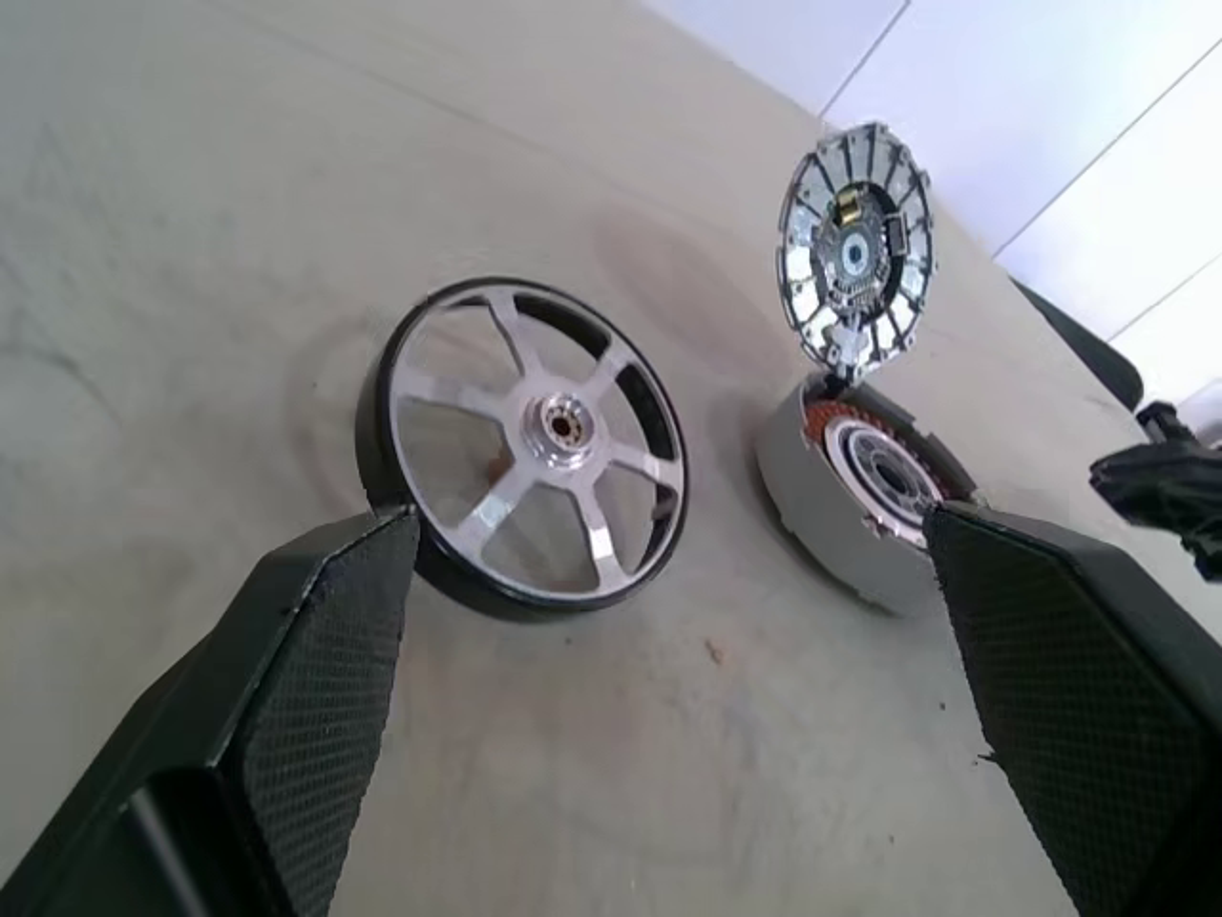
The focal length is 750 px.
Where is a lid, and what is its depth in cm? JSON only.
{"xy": [854, 256], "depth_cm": 28.7}
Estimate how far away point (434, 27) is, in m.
0.361
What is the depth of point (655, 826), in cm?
15.5
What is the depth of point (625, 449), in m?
0.186
